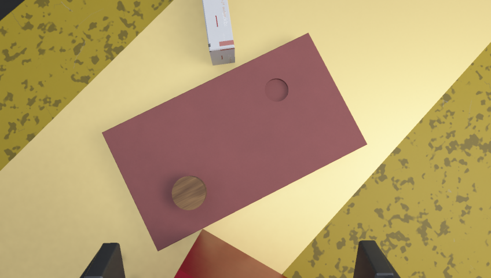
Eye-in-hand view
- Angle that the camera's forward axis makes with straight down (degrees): 5
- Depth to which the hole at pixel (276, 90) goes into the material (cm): 0.3
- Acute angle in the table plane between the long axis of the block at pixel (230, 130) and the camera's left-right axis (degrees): 27
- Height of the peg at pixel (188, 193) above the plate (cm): 1.1
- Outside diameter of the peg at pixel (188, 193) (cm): 2.5
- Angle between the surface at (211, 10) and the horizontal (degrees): 0
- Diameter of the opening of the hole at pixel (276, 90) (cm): 1.9
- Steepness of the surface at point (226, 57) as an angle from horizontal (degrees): 90
